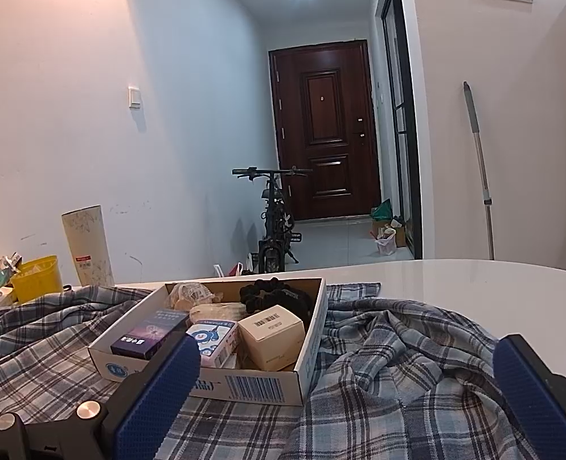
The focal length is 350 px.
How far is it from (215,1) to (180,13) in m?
0.69

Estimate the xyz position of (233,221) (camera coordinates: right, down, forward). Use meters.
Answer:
(-0.378, -0.062, 2.634)

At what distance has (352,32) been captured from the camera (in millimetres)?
3736

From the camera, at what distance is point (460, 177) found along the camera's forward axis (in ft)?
4.66

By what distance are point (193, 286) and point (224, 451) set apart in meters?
0.24

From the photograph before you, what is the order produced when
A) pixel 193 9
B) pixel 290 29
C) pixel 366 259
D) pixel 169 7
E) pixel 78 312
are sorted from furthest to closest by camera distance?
pixel 290 29
pixel 366 259
pixel 193 9
pixel 169 7
pixel 78 312

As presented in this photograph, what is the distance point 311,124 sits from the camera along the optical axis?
4.14 meters

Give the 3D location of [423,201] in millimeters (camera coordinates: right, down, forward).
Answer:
(723, -152, 1700)

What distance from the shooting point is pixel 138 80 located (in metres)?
1.41

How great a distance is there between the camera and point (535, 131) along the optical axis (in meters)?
1.29

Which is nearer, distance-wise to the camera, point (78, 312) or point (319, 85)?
point (78, 312)

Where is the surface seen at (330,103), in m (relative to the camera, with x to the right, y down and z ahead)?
(0.541, -1.535, 4.039)

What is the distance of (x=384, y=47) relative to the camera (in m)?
2.93

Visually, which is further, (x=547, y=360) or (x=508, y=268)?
(x=508, y=268)

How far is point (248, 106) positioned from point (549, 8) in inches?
103.84

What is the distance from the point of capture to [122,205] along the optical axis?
1316mm

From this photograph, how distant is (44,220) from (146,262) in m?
0.61

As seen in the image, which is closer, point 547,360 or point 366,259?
point 547,360

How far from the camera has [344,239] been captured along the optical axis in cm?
342.5

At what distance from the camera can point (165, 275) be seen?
63.27 inches

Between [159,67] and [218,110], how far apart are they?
849mm

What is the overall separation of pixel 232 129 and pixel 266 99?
135.9 cm

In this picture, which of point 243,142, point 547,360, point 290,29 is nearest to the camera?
point 547,360
